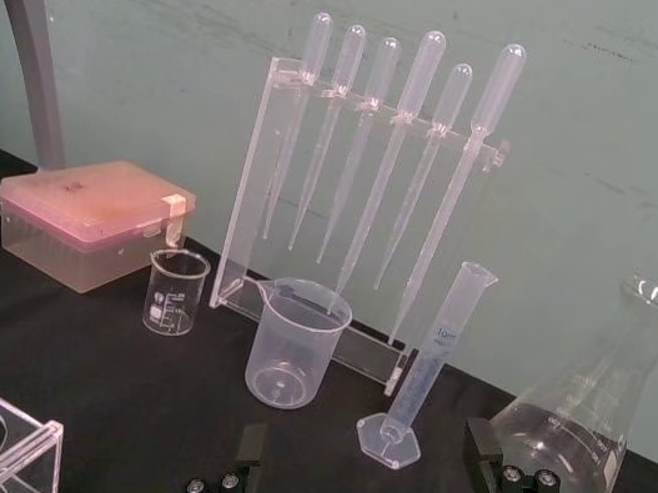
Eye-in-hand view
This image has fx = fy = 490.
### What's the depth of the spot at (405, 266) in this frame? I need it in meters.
The distance between the lens and the spot at (405, 266) is 0.678 meters.

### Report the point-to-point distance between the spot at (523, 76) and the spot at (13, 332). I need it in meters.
Straight-line distance, the spot at (523, 76) to the spot at (13, 332): 0.580 meters.

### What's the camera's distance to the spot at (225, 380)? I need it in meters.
In camera coordinates, the spot at (225, 380) has a depth of 0.320 meters.

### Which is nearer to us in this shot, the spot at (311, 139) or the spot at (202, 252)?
Comparing the spot at (311, 139) with the spot at (202, 252), the nearer to the camera is the spot at (202, 252).

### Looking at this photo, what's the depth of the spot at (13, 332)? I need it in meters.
The depth of the spot at (13, 332) is 0.300 meters.

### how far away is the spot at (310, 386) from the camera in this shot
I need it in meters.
The depth of the spot at (310, 386) is 0.313 meters.

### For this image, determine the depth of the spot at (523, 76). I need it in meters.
The estimated depth of the spot at (523, 76) from the camera is 0.594 meters.

